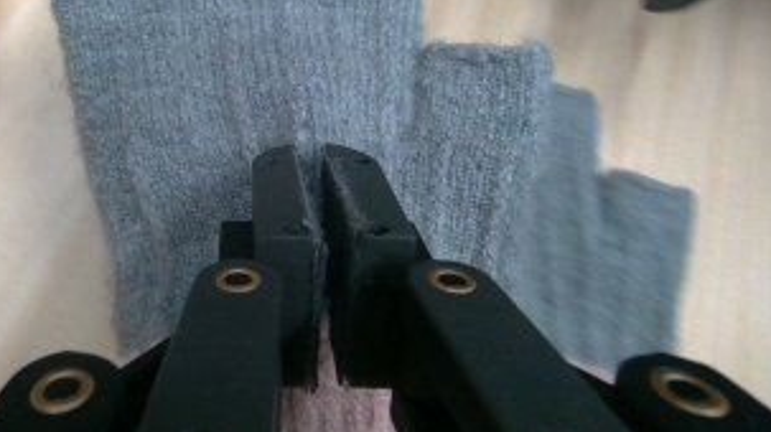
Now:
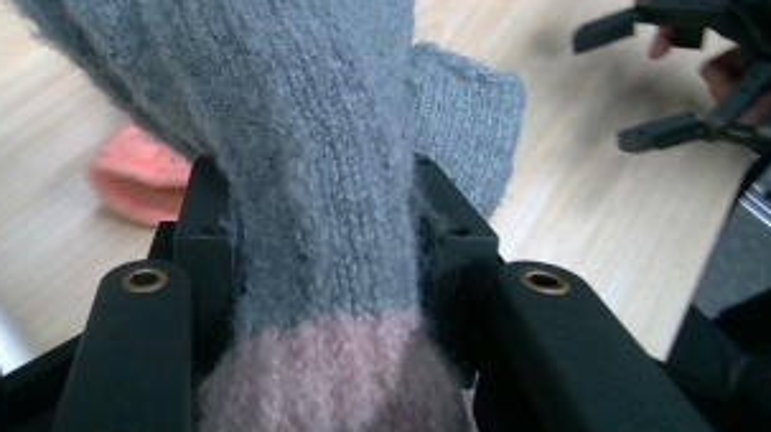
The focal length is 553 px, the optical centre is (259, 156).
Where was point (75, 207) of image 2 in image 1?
out of view
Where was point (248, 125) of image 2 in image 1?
moved
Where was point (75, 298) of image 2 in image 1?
out of view
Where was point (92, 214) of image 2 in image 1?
out of view
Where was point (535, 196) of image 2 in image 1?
hidden
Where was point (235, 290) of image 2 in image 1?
moved
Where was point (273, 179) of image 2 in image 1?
moved
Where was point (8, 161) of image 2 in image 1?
out of view
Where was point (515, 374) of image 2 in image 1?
on the gripper
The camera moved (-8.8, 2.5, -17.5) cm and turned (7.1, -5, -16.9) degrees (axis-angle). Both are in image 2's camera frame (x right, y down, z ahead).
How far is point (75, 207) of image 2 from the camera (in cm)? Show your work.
In image 1: out of view, so can't triangulate
Depth ≈ 28.9 cm
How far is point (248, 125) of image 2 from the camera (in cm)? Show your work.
In image 1: it moved, so can't triangulate
Depth ≈ 8.2 cm
